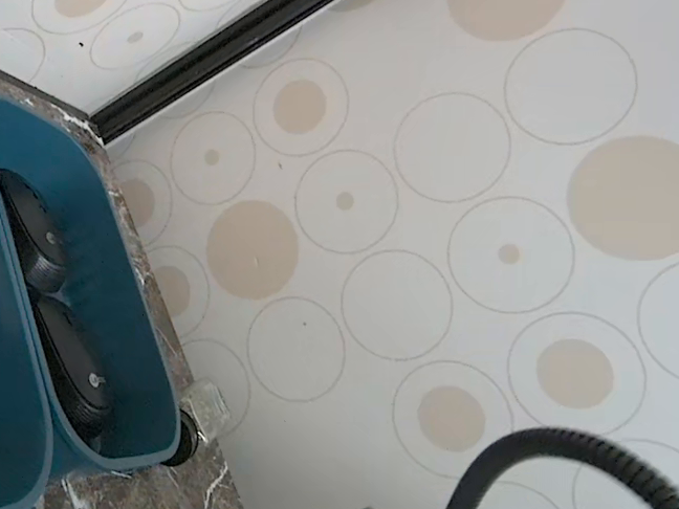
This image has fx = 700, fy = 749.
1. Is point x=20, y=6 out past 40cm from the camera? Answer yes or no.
yes
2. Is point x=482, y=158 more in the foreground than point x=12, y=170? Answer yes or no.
no
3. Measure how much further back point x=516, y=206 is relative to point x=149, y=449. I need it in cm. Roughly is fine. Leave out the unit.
30
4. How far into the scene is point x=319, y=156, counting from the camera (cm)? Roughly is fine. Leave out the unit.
80
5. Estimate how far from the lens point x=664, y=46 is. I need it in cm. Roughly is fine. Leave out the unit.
76
